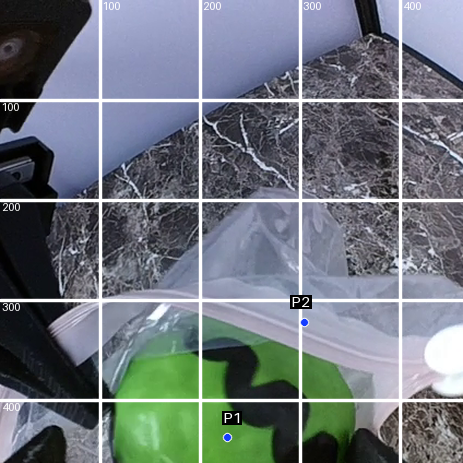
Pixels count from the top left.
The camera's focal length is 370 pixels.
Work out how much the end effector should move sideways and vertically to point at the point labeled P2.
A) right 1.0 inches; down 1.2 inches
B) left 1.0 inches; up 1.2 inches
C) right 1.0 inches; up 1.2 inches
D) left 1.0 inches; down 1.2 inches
C)
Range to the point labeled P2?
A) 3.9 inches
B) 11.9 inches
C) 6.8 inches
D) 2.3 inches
A)
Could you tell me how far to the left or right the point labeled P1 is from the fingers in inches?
Right 0.2 inches.
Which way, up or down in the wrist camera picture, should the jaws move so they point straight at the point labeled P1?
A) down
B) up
B)
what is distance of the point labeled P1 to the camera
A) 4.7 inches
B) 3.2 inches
B)
